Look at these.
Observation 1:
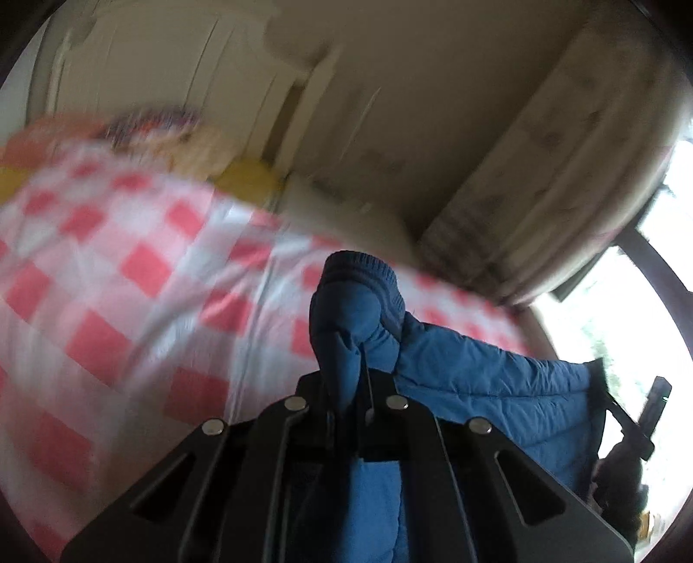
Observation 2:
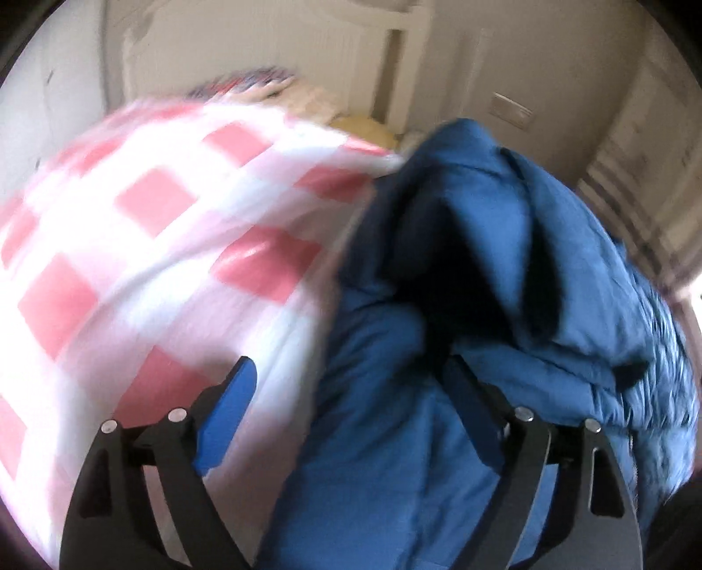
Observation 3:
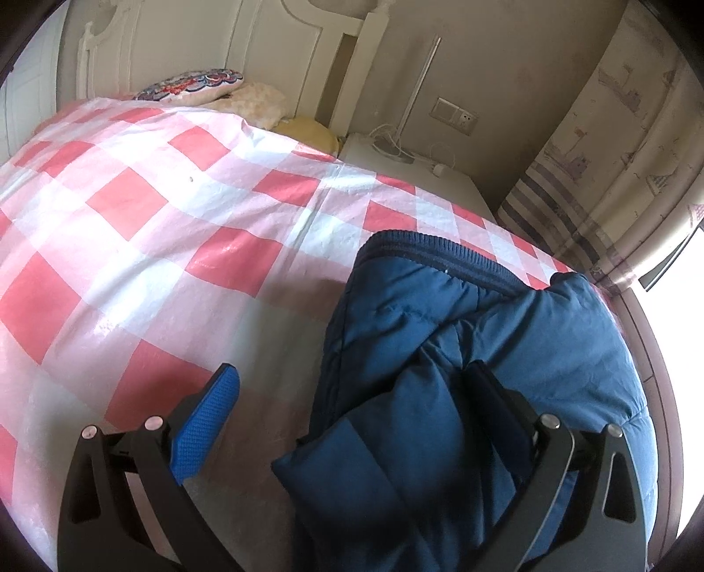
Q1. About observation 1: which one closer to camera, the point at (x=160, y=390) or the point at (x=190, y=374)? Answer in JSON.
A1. {"result": "point at (x=160, y=390)"}

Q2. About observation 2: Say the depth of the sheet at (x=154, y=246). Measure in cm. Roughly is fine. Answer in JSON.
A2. {"result_cm": 16}

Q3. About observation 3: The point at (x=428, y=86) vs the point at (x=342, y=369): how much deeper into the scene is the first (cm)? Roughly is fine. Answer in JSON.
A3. {"result_cm": 62}

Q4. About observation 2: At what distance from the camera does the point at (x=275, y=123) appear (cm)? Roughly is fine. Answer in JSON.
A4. {"result_cm": 27}

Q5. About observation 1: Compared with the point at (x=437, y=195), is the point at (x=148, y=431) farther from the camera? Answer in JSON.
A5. {"result": false}

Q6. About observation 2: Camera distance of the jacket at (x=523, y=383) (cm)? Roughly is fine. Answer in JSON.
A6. {"result_cm": 10}

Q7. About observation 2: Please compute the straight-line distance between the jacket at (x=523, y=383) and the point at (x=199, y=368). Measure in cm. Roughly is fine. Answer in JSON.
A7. {"result_cm": 16}

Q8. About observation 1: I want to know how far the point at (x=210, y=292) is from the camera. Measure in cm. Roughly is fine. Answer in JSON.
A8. {"result_cm": 30}

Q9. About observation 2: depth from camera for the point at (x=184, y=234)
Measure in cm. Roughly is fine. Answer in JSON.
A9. {"result_cm": 17}

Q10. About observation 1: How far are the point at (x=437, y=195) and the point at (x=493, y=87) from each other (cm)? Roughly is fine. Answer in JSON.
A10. {"result_cm": 61}

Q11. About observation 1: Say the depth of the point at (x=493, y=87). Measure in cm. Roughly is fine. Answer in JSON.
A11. {"result_cm": 78}

